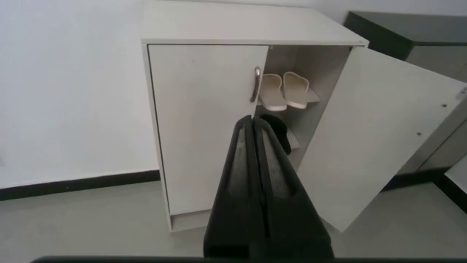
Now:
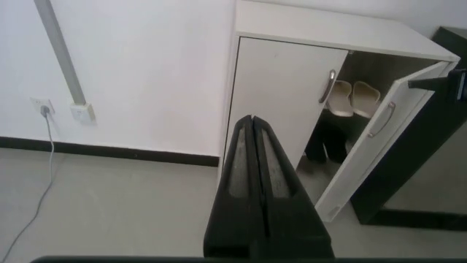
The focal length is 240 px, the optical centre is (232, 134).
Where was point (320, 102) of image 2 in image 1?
[251, 101]
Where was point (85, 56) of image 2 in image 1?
out of view
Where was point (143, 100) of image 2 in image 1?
[59, 125]
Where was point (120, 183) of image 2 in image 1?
[51, 223]
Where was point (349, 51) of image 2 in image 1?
[269, 46]
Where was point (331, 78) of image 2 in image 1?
[257, 75]
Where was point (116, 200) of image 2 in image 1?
[48, 245]
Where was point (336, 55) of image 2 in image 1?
[257, 52]
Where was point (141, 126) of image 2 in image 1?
[65, 153]
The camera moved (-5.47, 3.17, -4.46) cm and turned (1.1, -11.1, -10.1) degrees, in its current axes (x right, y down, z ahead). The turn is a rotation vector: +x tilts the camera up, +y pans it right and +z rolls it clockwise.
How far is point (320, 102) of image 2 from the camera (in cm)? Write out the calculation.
Same point in image 1: (251, 101)
Lens distortion: small
Without the rotation = (251, 101) rotated by (-1.1, 11.1, 10.1) degrees = (304, 113)
Parallax in x = 304 − 320 = -16 px
Pixels from centre = 304 − 232 = 72 px
Depth = (focal length × move right − pixels from centre × move ahead) ÷ parallax = (240 × (-5.47) − 72 × (-4.46)) ÷ (-16) = (-1312.8 − (-321.12)) ÷ (-16) = -991.68 ÷ (-16) = 62.0 cm
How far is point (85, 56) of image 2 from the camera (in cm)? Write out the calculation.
Same point in image 1: out of view, so can't triangulate
Depth ≈ 81.8 cm
